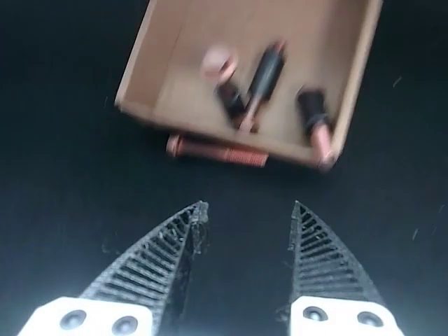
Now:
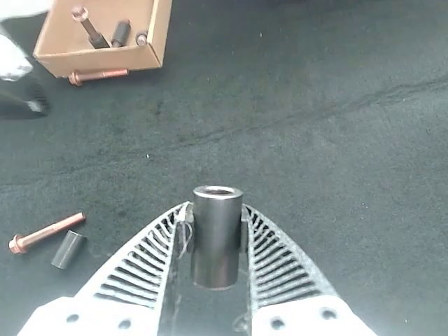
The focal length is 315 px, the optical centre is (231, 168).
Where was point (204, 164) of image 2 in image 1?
out of view
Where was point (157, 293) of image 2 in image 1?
on the gripper
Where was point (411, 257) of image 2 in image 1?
out of view
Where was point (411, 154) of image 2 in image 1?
out of view
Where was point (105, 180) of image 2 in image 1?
out of view
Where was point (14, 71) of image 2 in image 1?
out of view
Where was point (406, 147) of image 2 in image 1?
out of view
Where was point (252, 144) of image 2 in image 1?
out of view
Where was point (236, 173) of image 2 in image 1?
out of view
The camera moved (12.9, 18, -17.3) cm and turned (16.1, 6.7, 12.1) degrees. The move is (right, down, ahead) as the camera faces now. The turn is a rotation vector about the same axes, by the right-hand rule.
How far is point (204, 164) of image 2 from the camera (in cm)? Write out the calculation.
Match in image 1: out of view, so can't triangulate
Depth by eye ≈ 32.8 cm
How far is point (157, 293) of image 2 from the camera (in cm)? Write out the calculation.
Match in image 1: it moves with the camera, so can't triangulate
Depth by eye ≈ 8.8 cm
